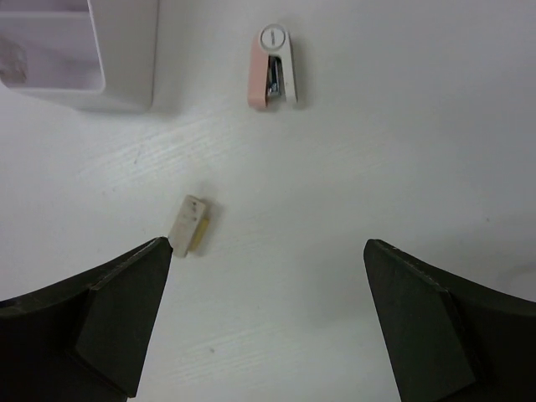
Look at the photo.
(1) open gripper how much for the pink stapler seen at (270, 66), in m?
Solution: 0.037
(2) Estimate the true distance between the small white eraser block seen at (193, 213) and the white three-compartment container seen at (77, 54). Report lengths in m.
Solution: 0.173
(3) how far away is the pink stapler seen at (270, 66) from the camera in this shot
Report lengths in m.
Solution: 0.274
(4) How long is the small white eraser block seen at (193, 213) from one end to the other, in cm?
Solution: 5.2
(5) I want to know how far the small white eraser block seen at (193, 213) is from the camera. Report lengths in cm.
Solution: 28.9
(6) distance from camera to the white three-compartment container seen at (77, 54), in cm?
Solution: 28.7
